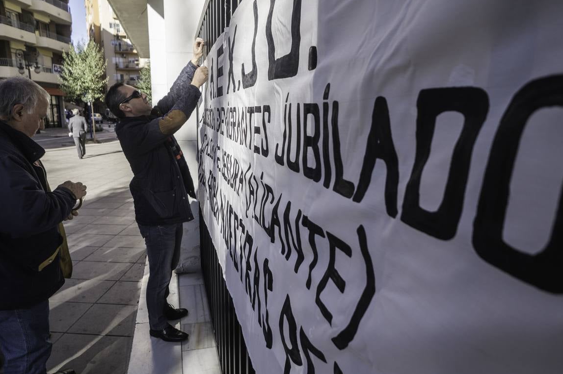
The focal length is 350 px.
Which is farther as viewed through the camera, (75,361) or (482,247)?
(75,361)

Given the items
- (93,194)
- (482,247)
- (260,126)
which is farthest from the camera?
(93,194)

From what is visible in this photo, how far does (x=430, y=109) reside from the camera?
480mm

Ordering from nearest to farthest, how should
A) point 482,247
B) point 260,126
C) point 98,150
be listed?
point 482,247, point 260,126, point 98,150

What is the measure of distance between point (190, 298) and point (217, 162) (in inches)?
74.7

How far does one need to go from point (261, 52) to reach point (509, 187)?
3.42 feet

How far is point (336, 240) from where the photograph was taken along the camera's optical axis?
74cm

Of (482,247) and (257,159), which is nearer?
(482,247)

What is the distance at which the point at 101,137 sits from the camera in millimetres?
25173

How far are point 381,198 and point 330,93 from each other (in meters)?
0.28

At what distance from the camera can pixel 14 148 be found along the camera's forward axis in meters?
1.68

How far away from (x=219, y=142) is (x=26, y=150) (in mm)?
1050

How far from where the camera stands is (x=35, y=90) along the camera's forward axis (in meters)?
1.88

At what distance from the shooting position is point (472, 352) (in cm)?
42

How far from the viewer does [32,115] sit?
1866mm

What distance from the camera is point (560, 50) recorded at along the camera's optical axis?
0.33m

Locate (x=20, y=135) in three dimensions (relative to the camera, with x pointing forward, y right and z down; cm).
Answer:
(175, -133, -26)

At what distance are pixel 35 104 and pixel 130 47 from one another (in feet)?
221

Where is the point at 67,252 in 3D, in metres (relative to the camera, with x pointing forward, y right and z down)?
(2.36, -1.47, 0.45)

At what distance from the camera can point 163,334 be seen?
2845 millimetres

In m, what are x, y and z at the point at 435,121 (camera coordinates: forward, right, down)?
(0.47, 0.20, -0.09)

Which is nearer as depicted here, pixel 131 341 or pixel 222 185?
pixel 222 185

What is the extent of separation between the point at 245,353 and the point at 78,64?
2712 cm
